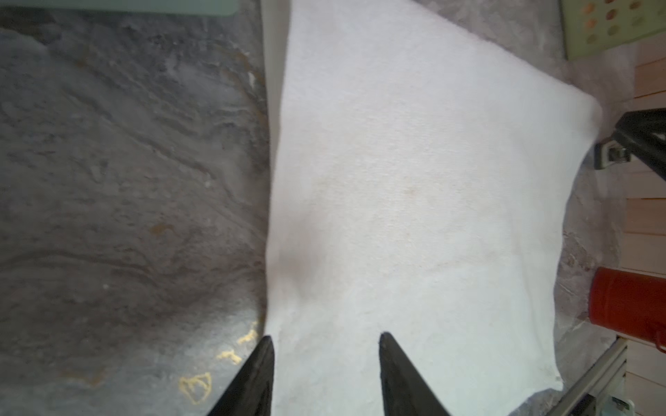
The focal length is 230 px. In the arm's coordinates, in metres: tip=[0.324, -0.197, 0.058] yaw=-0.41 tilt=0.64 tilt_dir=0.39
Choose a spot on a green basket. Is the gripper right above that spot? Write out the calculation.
Green basket: pixel (602, 23)
Where the gripper would land: (289, 309)
Gap right in the image ≈ 0.337 m
Gap up in the image ≈ 0.237 m
Image right, in the arm's axes = (cos(yaw), sin(yaw)) = (cos(-0.41), sin(-0.41)) = (0.917, -0.399)
Image up, in the arm's axes = (-sin(yaw), cos(yaw)) = (0.399, 0.917)
Move = gap right × image right + gap up × image up = 0.337 × (0.917, -0.399) + 0.237 × (0.399, 0.917) = (0.404, 0.083) m
Goal = tip + move = (0.324, -0.197) + (0.404, 0.083) = (0.728, -0.114) m
Distance to move = √(0.404² + 0.083²) = 0.412 m
Lined up (within 0.02 m)? 0.412 ≥ 0.02, so no
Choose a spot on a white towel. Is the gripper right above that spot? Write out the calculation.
White towel: pixel (435, 142)
Where the gripper would land: (289, 309)
Gap right in the image ≈ 0.098 m
Gap up in the image ≈ 0.094 m
Image right, in the arm's axes = (cos(yaw), sin(yaw)) = (cos(-0.41), sin(-0.41)) = (0.917, -0.399)
Image up, in the arm's axes = (-sin(yaw), cos(yaw)) = (0.399, 0.917)
Move = gap right × image right + gap up × image up = 0.098 × (0.917, -0.399) + 0.094 × (0.399, 0.917) = (0.127, 0.047) m
Goal = tip + move = (0.324, -0.197) + (0.127, 0.047) = (0.451, -0.150) m
Distance to move = √(0.127² + 0.047²) = 0.135 m
Lined up (within 0.02 m)? 0.135 ≥ 0.02, so no
